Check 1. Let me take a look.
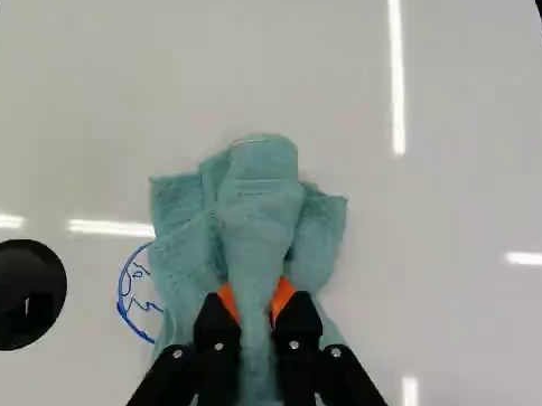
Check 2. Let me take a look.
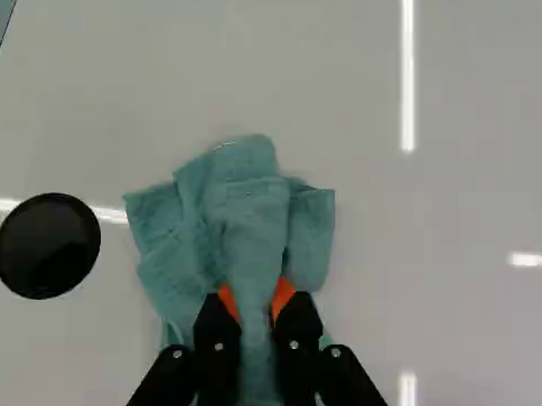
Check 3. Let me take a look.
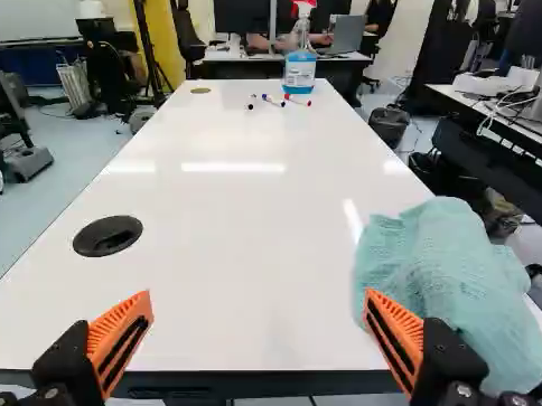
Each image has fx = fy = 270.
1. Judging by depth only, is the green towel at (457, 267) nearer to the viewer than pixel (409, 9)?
yes
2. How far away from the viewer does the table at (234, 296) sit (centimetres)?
27.1
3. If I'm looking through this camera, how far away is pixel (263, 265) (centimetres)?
31.3
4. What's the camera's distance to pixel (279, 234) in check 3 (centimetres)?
36.3
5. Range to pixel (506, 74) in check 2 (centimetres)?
29.9
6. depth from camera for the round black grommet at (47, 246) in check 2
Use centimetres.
20.9
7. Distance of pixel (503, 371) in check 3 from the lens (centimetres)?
20.1
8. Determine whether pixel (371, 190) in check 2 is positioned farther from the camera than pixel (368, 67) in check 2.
no
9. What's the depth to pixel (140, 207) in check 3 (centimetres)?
41.0
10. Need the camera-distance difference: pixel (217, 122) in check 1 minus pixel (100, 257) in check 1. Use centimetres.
4.8
